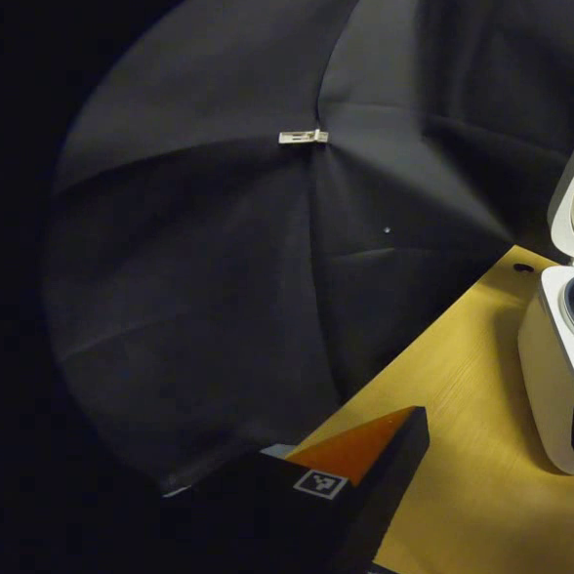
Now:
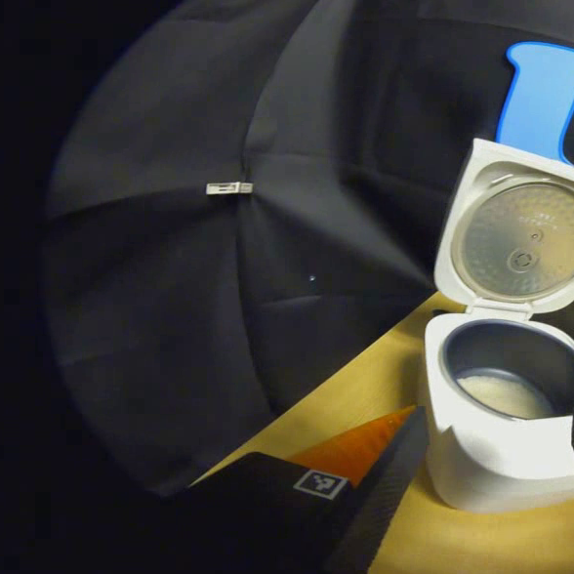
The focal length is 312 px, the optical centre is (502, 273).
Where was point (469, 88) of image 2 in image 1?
[568, 50]
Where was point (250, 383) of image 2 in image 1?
[313, 341]
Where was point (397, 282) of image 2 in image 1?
[477, 236]
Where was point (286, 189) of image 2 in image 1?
[365, 139]
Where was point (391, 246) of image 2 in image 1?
[473, 199]
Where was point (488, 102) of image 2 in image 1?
out of view
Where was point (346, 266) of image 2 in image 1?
[426, 219]
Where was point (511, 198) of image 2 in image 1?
out of view
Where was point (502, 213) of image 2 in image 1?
out of view
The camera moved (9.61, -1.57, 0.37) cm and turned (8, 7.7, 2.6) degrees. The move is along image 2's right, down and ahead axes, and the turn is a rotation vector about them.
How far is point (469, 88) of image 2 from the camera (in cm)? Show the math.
In image 1: (568, 50)
Lens distortion: too large to triangulate
Depth ~ 44.3 cm
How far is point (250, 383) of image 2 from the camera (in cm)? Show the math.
In image 1: (313, 341)
Lens distortion: too large to triangulate
Depth ~ 53.6 cm
